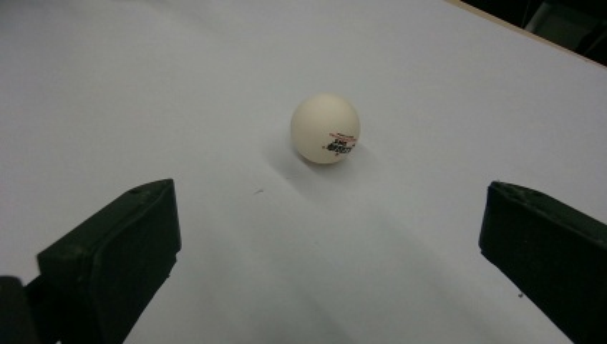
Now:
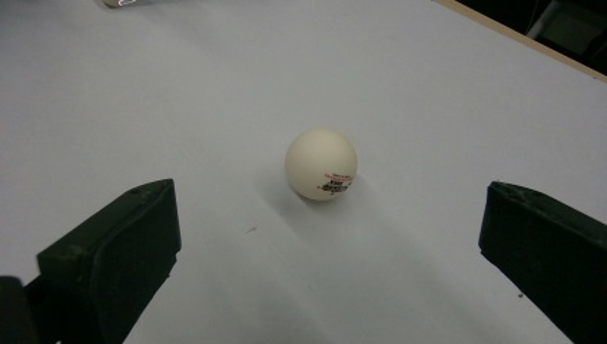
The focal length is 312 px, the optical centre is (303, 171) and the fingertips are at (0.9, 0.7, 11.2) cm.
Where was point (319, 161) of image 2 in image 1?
[323, 122]
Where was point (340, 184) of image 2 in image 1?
[344, 144]
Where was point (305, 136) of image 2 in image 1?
[309, 101]
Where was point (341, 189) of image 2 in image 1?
[345, 150]
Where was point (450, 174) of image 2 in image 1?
[450, 149]
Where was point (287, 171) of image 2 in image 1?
[292, 137]
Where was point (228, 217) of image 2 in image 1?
[235, 180]
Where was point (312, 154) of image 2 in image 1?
[317, 115]
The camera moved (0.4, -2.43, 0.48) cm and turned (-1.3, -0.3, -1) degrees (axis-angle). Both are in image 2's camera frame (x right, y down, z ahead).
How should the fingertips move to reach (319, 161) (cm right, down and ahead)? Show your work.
In image 1: (323, 122)
Lens distortion: small
Without the rotation = (323, 122) rotated by (1.3, 0.3, 1) degrees = (326, 115)
Parallax in y = 115 - 161 = -46 px
Pixels from centre = 115 - 171 = -56 px
Depth = (focal length · move down - pixels from centre · move ahead) / parallax = (312 · (-2.43) - (-56) · 0.48) / (-46) = (-758.16 - (-26.88)) / (-46) = -731.28 / (-46) = 15.9 cm
Right of the camera = (x - centre x) · depth / focal length = (319 - 303) · 15.9 / 312 = 0.8 cm
Down from the camera = (y - centre y) · depth / focal length = (161 - 171) · 15.9 / 312 = -0.5 cm
From the fingertips = (right, down, depth) - fingertips = (0.8, -0.5, 15.9) - (0.9, 0.7, 11.2) = (-0.1, -1.2, 4.7) cm
Would the fingertips close on that exact spot? no
